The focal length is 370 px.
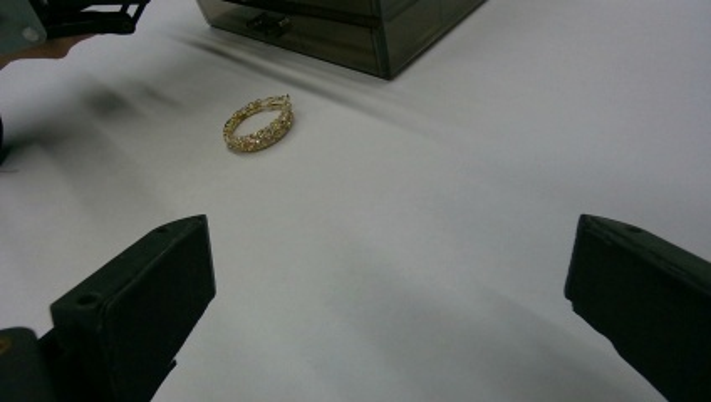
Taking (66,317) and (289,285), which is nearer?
(66,317)

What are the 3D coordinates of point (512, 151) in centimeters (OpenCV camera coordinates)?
(7.2, -2.2, 16.6)

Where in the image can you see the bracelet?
(257,124)

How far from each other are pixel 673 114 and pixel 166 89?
1.054 ft

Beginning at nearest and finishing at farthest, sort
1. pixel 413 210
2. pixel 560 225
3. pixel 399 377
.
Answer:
pixel 399 377 → pixel 560 225 → pixel 413 210

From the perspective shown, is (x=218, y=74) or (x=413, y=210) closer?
(x=413, y=210)

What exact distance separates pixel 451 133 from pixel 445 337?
10.2 centimetres

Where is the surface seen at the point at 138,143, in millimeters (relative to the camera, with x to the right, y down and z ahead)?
(-147, -39, 246)

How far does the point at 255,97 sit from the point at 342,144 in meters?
0.090

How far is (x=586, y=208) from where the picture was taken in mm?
140

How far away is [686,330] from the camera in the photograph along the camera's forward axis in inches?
2.43

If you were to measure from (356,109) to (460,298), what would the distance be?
0.128 metres

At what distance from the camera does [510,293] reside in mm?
125

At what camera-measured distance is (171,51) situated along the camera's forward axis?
1.114 feet

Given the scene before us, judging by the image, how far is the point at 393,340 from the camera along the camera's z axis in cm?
12.4

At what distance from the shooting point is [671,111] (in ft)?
0.527

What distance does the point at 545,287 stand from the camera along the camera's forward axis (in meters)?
0.124

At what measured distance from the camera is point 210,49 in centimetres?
32.0
